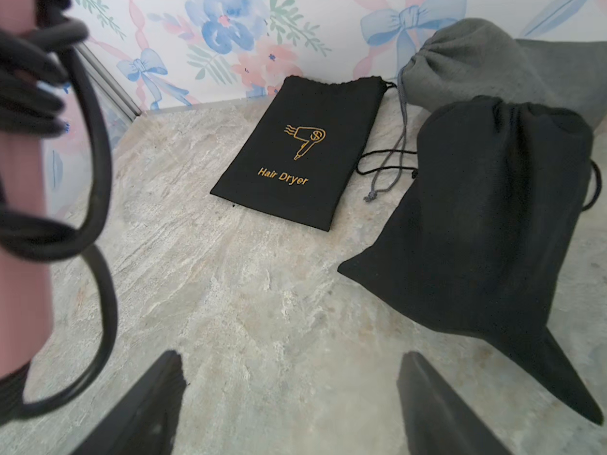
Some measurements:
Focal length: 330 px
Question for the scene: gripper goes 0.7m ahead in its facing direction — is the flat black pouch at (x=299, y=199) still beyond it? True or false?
False.
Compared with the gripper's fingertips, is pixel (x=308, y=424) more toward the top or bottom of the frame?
Bottom.
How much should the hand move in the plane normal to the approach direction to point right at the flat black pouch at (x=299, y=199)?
Right 0.003m; down 0.142m.
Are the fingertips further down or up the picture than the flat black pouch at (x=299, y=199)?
Down.
